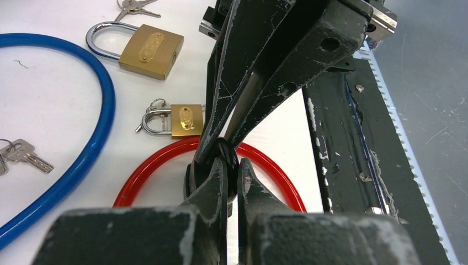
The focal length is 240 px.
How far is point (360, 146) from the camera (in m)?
0.277
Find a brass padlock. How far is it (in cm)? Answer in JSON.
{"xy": [153, 47], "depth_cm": 26.2}
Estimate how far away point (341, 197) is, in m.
0.240
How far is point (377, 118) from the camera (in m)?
0.300
